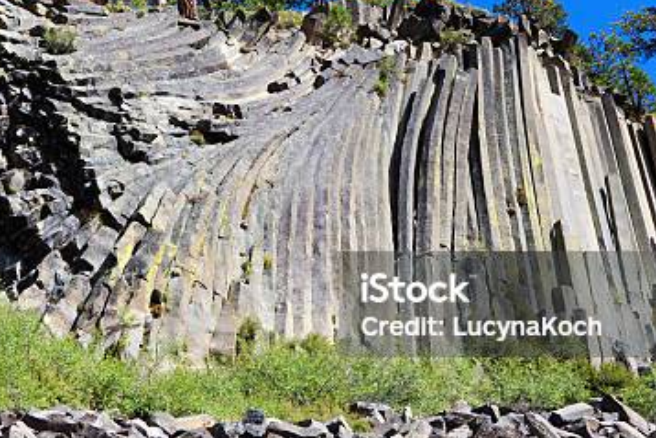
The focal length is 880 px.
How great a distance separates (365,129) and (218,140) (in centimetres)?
344

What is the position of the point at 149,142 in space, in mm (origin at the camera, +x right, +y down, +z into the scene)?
(-2862, -1232, 13968)

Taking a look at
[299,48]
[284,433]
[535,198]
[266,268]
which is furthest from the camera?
[299,48]

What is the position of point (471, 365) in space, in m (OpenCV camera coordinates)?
(1.98, 2.03, 12.71)

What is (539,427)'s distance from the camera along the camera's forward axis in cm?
842

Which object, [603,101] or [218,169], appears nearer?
[218,169]

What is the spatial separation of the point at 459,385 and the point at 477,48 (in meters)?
10.8

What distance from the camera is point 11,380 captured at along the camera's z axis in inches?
311

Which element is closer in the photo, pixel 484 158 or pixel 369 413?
pixel 369 413

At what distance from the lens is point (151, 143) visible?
13949mm

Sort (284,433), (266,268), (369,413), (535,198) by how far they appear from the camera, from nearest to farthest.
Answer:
1. (284,433)
2. (369,413)
3. (266,268)
4. (535,198)

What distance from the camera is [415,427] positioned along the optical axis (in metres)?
8.43

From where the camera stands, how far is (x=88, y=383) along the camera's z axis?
346 inches

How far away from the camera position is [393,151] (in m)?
17.1

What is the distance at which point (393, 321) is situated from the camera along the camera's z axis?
43.9 feet

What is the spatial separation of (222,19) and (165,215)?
991 centimetres

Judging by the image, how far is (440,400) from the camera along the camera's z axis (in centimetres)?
1046

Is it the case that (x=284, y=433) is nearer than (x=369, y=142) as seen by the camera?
Yes

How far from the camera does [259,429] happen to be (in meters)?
7.28

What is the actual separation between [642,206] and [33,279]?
41.2 ft

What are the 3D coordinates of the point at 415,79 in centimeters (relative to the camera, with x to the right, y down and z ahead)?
(189, -304, 1949)

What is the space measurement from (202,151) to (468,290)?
190 inches

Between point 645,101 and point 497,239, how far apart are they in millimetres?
25734
